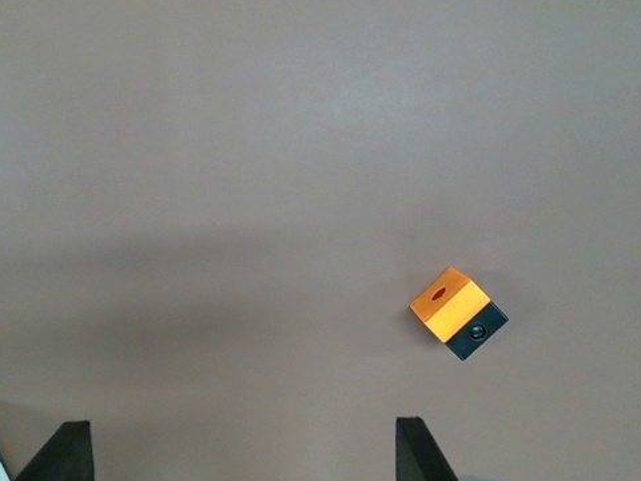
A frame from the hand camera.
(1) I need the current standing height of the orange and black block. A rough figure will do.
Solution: ~8 centimetres
